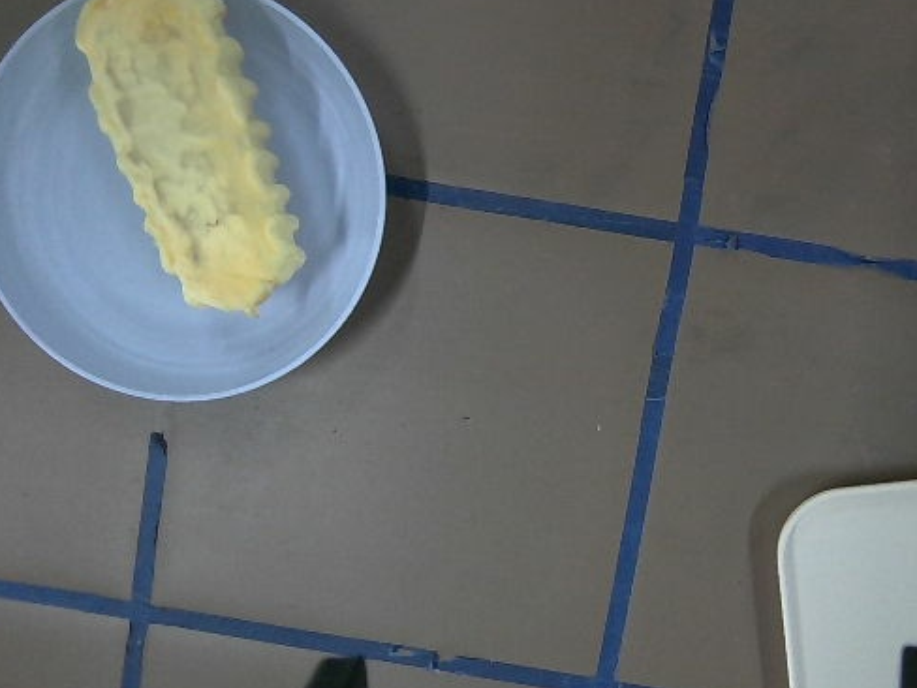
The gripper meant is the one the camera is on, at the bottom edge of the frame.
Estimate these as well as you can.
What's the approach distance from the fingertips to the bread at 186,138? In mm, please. 240 millimetres
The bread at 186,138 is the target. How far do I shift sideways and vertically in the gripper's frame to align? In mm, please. 179 millimetres to the left and 128 millimetres up
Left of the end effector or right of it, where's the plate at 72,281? Left
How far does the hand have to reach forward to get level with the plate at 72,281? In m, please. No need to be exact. 0.28 metres
